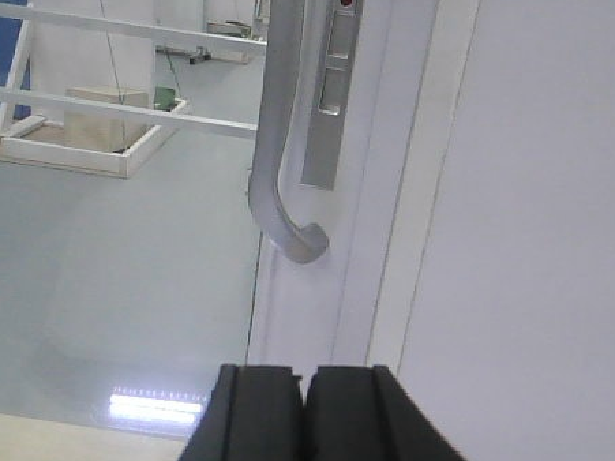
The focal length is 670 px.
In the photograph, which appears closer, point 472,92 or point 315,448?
point 315,448

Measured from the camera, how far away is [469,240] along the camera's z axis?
0.568 m

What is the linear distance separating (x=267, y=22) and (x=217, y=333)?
28.4cm

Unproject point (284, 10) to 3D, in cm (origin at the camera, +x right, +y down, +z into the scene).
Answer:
(-1.6, -14.9, 45.8)

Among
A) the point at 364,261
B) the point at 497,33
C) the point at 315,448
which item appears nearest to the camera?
the point at 315,448

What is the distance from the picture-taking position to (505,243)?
0.567 metres

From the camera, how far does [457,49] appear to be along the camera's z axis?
1.693 ft

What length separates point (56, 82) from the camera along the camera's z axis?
0.531 meters

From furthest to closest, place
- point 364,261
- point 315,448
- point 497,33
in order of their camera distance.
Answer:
point 364,261
point 497,33
point 315,448

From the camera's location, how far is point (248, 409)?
3.91 inches

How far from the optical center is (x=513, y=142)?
53.8 centimetres

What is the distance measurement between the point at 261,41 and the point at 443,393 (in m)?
0.348

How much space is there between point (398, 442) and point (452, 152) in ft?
1.554

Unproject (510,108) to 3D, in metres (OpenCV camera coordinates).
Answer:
(0.158, -0.095, 0.529)

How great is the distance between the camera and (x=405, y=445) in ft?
0.298

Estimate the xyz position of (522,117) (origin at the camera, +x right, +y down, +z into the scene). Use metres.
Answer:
(0.168, -0.088, 0.532)

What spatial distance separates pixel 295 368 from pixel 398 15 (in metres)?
0.311

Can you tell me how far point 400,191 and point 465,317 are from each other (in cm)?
12.9

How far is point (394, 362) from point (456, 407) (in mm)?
73

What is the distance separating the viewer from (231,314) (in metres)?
0.607

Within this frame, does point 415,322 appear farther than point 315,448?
Yes

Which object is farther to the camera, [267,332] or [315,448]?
[267,332]

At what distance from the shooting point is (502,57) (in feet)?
1.698
